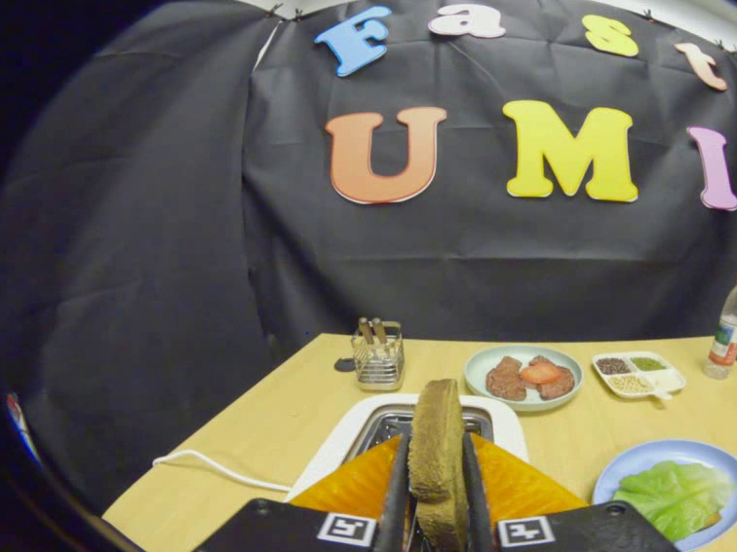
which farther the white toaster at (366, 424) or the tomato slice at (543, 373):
the tomato slice
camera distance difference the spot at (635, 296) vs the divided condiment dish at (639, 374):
24 centimetres
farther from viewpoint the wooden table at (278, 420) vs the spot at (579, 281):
the spot at (579, 281)
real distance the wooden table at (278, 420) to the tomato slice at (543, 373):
43 centimetres
